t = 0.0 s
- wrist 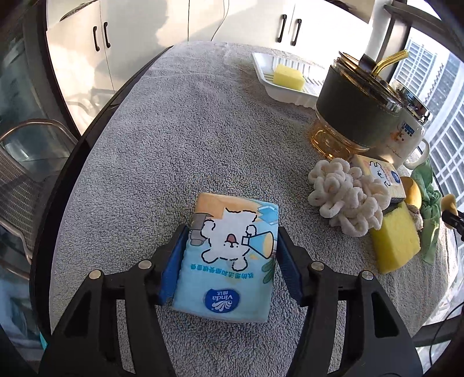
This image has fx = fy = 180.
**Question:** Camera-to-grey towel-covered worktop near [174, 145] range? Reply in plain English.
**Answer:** Approximately 168 mm.

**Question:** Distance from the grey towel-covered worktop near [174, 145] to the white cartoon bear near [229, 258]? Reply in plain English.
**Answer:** About 122 mm, straight-line.

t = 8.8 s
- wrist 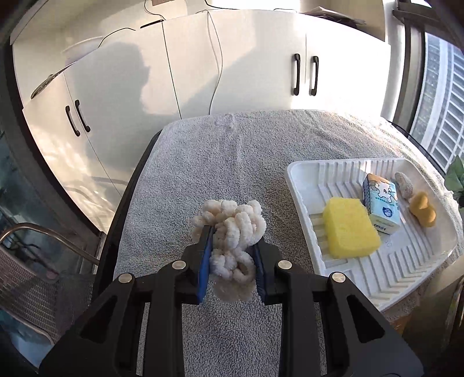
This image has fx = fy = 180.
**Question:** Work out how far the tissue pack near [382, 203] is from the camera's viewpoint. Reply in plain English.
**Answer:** Approximately 156 mm.

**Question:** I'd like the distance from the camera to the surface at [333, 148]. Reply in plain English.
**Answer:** It's about 282 mm away.

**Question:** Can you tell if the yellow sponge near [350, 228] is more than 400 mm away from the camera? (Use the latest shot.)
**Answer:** nope

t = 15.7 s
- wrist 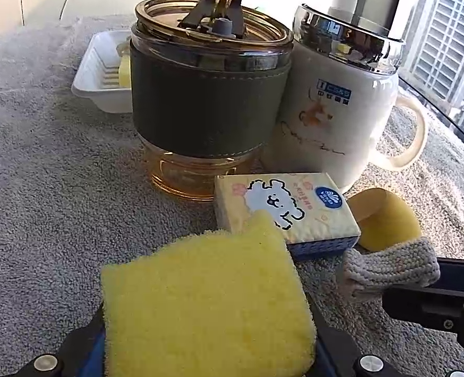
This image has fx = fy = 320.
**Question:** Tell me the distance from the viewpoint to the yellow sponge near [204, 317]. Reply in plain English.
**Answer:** Its depth is about 91 mm.

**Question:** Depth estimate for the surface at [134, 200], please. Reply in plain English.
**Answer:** Roughly 197 mm.

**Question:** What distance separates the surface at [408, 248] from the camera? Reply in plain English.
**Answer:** The camera is 150 mm from the surface at [408, 248].

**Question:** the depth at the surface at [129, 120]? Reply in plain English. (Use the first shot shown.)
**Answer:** The surface at [129, 120] sits about 187 mm away.

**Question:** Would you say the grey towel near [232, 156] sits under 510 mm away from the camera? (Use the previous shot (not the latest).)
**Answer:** yep

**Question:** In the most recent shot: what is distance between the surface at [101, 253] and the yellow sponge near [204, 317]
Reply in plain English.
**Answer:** That's roughly 97 mm.

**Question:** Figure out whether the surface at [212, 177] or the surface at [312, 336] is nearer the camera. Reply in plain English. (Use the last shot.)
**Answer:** That's the surface at [312, 336].

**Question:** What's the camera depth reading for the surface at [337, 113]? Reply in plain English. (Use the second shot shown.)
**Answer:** Roughly 401 mm.

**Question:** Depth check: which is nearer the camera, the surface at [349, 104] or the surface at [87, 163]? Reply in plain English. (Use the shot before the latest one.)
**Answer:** It's the surface at [349, 104].

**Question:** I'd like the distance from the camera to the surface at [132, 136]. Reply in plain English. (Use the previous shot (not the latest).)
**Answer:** Approximately 517 mm.

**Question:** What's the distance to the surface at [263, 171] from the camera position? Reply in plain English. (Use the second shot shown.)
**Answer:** About 255 mm from the camera.

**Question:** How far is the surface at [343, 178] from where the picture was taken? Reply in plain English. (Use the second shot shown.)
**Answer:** Maybe 222 mm.

